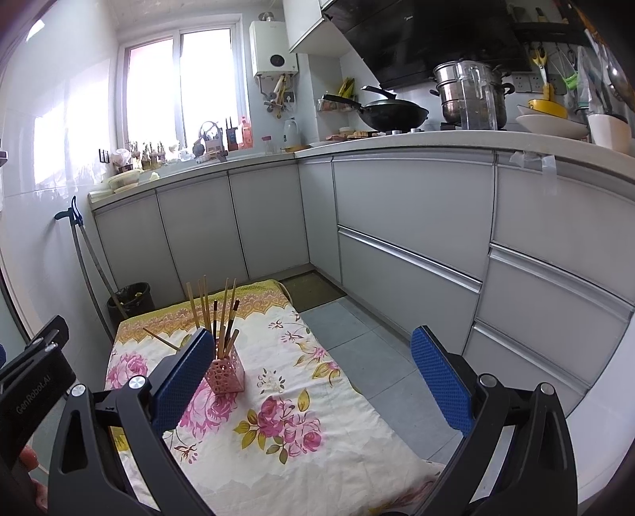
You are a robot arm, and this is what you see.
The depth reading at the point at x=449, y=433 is 51.2 centimetres.
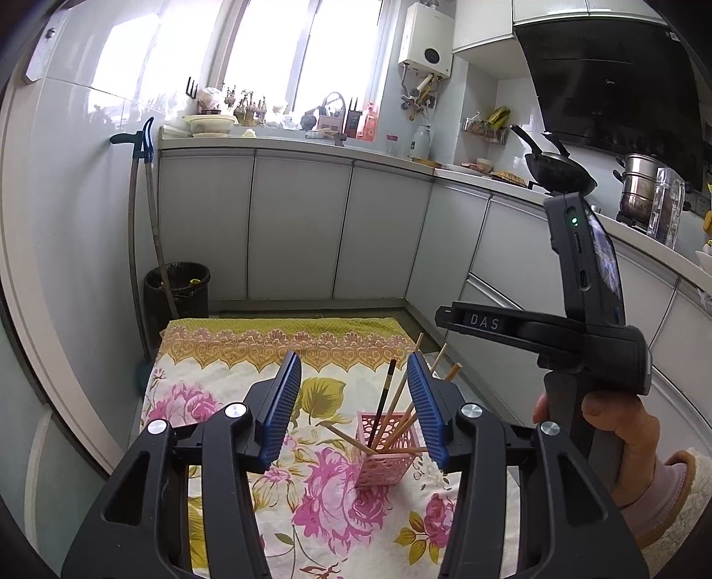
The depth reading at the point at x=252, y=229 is 104.1 centimetres.
